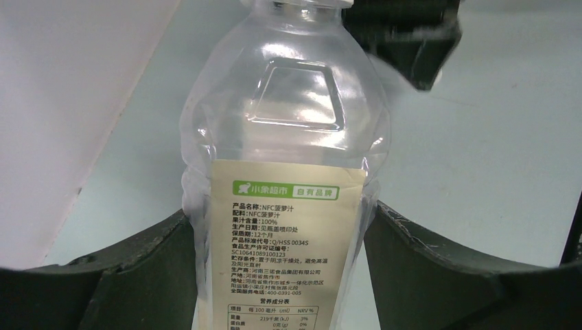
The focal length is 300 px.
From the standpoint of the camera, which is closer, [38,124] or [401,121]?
[401,121]

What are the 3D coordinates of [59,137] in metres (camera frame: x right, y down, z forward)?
(-0.435, -0.052, 0.544)

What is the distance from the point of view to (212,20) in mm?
555

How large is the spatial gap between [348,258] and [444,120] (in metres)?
0.258

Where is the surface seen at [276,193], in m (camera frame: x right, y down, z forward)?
(-0.006, 0.009, 0.100)

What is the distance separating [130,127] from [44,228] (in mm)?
256

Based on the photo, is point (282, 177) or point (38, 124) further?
point (38, 124)

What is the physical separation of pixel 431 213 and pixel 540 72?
176 mm

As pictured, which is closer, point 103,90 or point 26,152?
point 26,152

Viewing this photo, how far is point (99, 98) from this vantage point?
579 mm

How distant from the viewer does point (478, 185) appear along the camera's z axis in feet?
0.927

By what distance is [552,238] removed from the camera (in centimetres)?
24.6

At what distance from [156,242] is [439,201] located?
0.278m

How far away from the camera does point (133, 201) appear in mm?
496

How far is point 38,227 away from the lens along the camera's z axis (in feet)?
1.823

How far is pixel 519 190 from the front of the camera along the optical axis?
266 millimetres

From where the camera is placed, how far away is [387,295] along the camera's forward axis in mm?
104

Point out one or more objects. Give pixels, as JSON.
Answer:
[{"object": "bottle", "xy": [288, 117]}]
